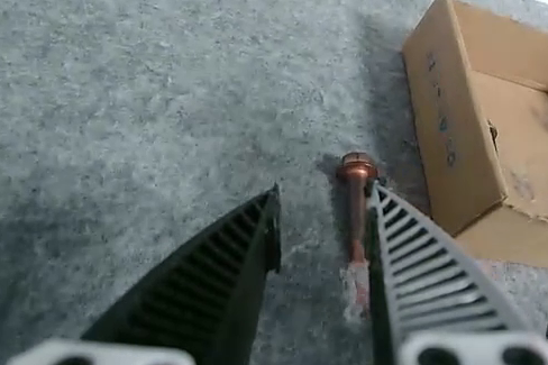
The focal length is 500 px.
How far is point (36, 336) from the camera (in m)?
0.166
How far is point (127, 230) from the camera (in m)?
0.201
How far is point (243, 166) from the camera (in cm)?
24.4
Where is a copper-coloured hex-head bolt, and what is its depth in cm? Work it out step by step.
Position in the image: (355, 169)
Endpoints: (357, 152), (357, 262)
Size in the image = 262 - 152 = 110 px
Physical size: about 5.6 cm
Distance = focal length * physical size / size in the image = 500 * 5.6 / 110 = 25.5 cm
